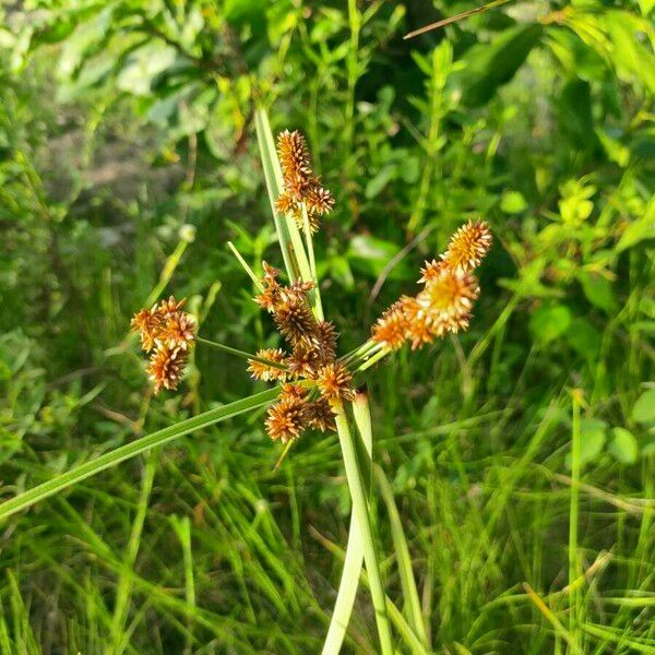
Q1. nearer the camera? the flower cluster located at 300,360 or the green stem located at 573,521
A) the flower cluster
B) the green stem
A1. A) the flower cluster

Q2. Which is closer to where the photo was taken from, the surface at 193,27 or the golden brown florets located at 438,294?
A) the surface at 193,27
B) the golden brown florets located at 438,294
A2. B) the golden brown florets located at 438,294

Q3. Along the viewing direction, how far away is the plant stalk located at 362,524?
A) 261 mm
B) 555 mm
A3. A) 261 mm

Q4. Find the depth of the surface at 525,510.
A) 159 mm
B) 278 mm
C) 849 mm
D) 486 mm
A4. D) 486 mm

